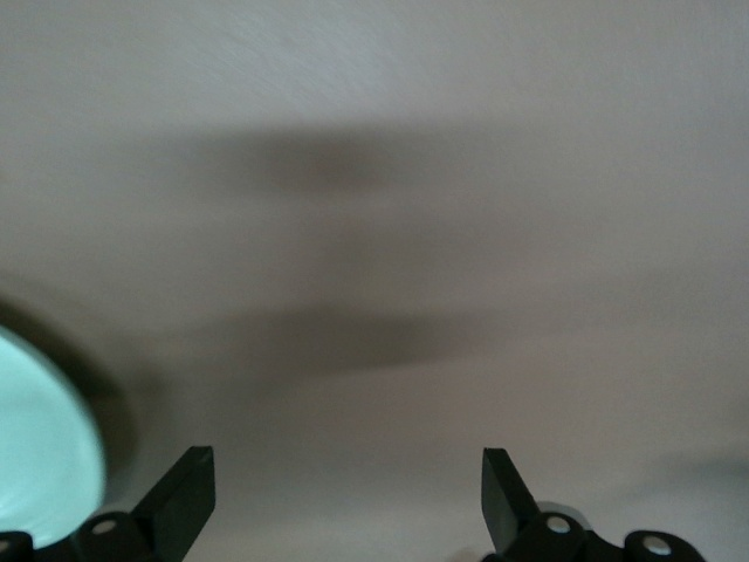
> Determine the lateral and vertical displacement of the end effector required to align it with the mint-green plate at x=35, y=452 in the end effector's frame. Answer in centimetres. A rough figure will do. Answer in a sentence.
The alignment correction needed for the mint-green plate at x=35, y=452 in the gripper's frame is 18 cm left and 4 cm down.
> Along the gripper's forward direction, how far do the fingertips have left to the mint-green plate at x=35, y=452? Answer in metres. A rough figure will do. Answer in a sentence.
Only counting the approach direction, the mint-green plate at x=35, y=452 is forward of the fingertip plane by 0.08 m.
